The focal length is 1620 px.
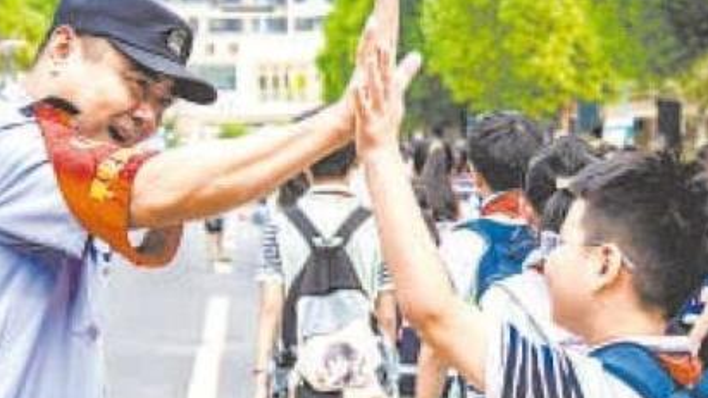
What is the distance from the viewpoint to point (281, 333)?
19.1ft

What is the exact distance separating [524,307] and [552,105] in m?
39.1

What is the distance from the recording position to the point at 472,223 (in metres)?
5.19

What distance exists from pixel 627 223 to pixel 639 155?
0.16 meters

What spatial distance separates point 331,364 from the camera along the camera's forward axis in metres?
5.59

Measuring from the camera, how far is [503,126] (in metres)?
5.34

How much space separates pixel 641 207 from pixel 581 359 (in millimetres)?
327

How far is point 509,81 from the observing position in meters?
43.3

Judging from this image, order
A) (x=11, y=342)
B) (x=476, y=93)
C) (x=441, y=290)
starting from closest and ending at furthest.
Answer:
(x=441, y=290), (x=11, y=342), (x=476, y=93)

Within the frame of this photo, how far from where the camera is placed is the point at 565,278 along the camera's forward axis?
2.68 metres

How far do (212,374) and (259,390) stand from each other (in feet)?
23.4

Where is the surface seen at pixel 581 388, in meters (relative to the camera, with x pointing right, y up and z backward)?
(0.33, -0.28, -2.38)

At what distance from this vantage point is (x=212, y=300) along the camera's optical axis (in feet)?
64.7

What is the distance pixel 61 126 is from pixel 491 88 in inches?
1644

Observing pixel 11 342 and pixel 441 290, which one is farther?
pixel 11 342

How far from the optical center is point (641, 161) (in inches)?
108

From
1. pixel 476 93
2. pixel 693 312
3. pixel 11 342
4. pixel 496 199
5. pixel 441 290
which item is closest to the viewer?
pixel 441 290

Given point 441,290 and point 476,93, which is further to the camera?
point 476,93

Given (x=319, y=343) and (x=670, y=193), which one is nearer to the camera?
(x=670, y=193)

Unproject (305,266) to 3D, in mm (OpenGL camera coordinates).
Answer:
(-171, -238, -5760)

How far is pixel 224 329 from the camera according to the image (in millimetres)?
16506

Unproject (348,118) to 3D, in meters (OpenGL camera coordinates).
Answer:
(-0.01, 0.12, -2.46)

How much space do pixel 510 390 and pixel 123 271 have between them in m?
23.3
